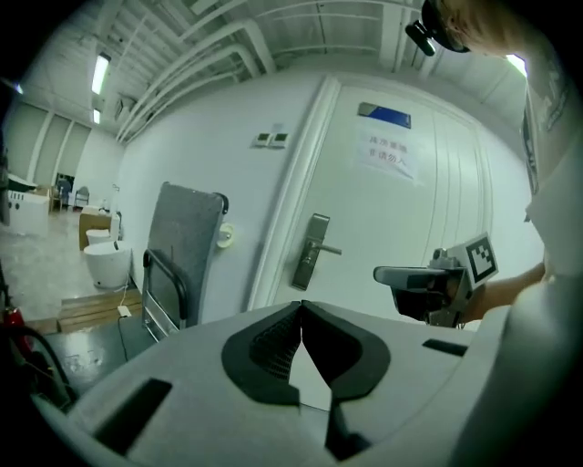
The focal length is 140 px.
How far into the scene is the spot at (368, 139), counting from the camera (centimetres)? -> 53.9 cm
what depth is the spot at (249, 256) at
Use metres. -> 0.665 m
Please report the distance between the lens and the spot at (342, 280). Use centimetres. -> 54.2 cm
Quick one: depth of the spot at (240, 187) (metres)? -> 0.706 m
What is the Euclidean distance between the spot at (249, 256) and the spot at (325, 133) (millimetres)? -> 737 mm
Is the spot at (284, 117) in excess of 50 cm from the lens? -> yep
